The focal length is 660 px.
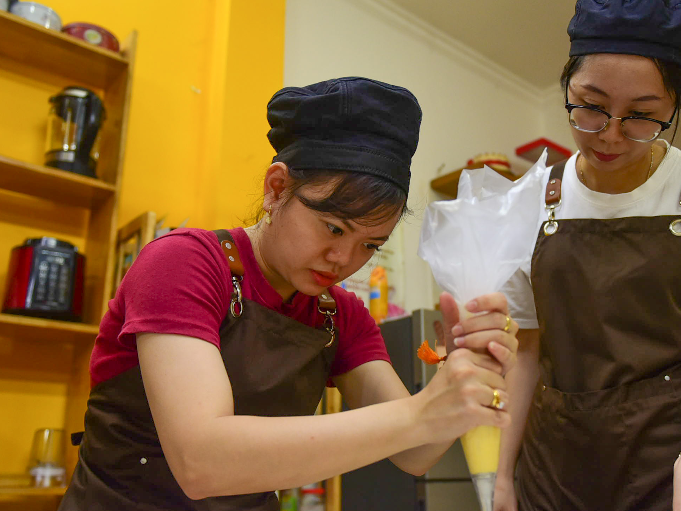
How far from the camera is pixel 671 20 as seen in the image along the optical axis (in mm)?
1199

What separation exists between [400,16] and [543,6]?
87 cm

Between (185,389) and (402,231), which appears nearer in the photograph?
(185,389)

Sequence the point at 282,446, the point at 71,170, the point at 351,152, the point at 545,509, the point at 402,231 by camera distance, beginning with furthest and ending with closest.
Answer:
the point at 402,231, the point at 71,170, the point at 545,509, the point at 351,152, the point at 282,446

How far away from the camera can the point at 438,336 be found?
51.5 inches

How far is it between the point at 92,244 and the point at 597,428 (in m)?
2.07

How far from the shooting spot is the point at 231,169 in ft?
9.74

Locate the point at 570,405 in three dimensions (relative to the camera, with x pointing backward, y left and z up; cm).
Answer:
(-130, -47, -31)

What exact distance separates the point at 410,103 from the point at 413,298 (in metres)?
2.67

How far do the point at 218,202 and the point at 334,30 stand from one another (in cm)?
143

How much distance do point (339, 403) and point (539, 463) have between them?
1446 mm

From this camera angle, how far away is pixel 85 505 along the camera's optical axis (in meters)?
1.09

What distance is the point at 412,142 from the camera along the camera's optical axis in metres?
1.14

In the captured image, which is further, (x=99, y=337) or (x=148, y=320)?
(x=99, y=337)

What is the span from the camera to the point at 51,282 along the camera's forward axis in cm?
233

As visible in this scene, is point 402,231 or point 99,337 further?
point 402,231

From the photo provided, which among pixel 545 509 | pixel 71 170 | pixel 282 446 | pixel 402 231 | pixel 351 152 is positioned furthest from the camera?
pixel 402 231

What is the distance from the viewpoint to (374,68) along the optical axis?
12.8ft

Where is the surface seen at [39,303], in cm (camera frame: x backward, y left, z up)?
(-230, 99, -16)

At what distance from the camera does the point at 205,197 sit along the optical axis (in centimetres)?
296

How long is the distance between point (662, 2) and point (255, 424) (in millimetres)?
1059

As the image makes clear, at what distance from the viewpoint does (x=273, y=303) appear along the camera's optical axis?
1.20 m

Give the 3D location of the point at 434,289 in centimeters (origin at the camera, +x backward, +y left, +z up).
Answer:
(-391, -57, -21)
